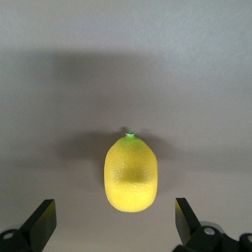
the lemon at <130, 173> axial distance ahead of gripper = 4 cm
